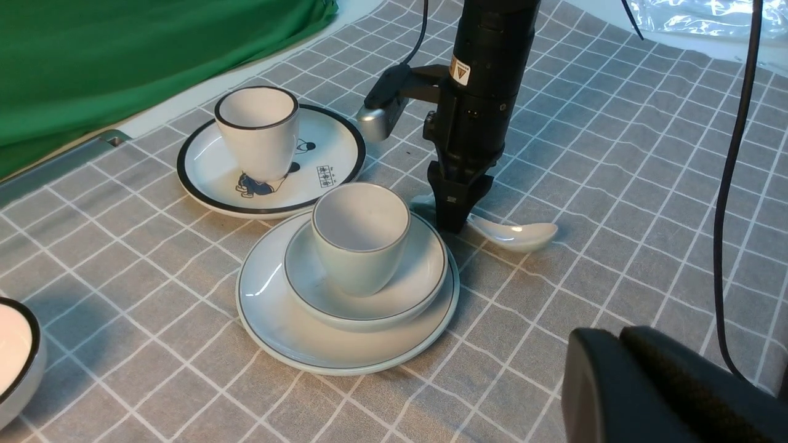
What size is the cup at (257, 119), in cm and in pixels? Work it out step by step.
Real size ≈ 9.3 cm
Edges: (257, 87), (257, 181)
Size in pixels = 181 − 87 = 94 px
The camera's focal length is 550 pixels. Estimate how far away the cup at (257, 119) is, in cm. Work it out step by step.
Depth = focal length × real size / size in pixels = 550 × 9.3 / 94 = 54.4 cm
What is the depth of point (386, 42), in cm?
81.3
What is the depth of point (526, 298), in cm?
47.2
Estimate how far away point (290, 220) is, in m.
0.508
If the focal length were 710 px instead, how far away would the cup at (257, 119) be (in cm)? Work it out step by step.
Depth = focal length × real size / size in pixels = 710 × 9.3 / 94 = 70.2 cm
